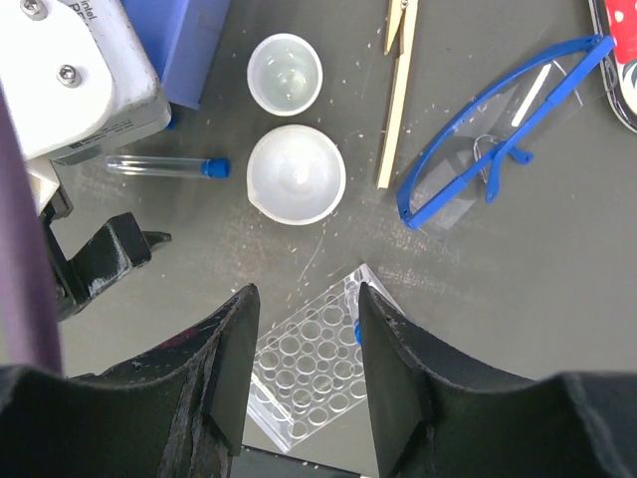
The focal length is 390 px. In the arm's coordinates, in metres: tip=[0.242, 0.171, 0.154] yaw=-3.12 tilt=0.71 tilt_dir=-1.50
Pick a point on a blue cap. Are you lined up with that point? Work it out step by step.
Blue cap: at (213, 168)
Spot straight below the gripper: (318, 238)
Offset right in the picture ≈ -0.073 m
Offset up in the picture ≈ 0.050 m
Picture right, in the arm's axes = (cos(yaw), sin(yaw)) = (cos(-3.12), sin(-3.12)) = (-1.000, -0.022)
Picture up, in the arm's axes = (-sin(yaw), cos(yaw)) = (0.022, -1.000)
Move = offset right · picture right + offset up · picture up = -0.073 · (-1.000, -0.022) + 0.050 · (0.022, -1.000) = (0.074, -0.048) m
New position = tip + move = (0.242, 0.171) + (0.074, -0.048) = (0.316, 0.123) m
Distance to move = √(0.074² + (-0.048)²) = 0.088 m
Lined up (within 0.02 m)? 0.088 ≥ 0.02, so no
